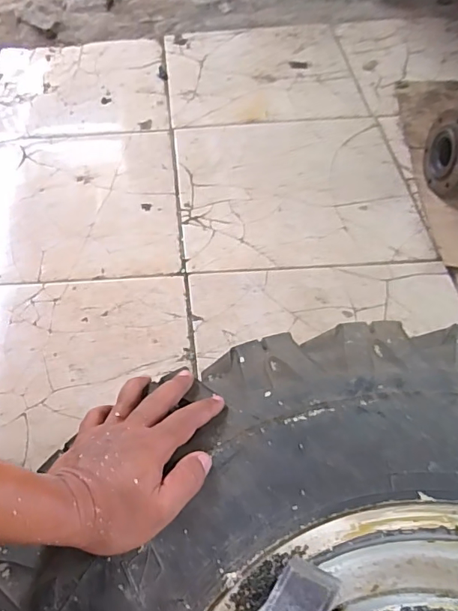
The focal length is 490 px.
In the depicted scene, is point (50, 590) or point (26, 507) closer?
point (26, 507)

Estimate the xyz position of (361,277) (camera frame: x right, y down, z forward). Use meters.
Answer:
(0.196, -0.032, 0.809)

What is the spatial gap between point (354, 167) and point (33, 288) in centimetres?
62.5

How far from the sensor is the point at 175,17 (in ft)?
4.510

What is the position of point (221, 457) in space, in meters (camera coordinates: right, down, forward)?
(-0.007, 0.118, 0.361)

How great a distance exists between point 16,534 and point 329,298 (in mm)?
600

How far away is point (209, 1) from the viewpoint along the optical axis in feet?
4.746

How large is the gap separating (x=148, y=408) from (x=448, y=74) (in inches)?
44.69

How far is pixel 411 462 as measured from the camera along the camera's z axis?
15.18 inches

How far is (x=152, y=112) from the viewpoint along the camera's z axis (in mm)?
1092

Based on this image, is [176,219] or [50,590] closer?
[50,590]

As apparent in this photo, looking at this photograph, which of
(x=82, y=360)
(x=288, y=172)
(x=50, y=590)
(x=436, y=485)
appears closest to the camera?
(x=50, y=590)

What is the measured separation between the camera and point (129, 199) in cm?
89.7

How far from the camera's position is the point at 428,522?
1.251 ft

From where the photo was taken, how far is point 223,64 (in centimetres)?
121.1

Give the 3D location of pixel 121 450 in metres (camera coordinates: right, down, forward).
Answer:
(-0.076, 0.103, 0.323)

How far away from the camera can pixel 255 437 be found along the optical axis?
14.78 inches

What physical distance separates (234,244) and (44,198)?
367mm

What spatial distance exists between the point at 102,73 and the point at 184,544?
1.141 m

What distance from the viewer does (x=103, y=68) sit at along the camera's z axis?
1.203 meters

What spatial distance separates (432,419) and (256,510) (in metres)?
0.158

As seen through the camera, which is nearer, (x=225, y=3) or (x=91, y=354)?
(x=91, y=354)

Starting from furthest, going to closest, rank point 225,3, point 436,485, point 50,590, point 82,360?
point 225,3 > point 82,360 > point 436,485 > point 50,590
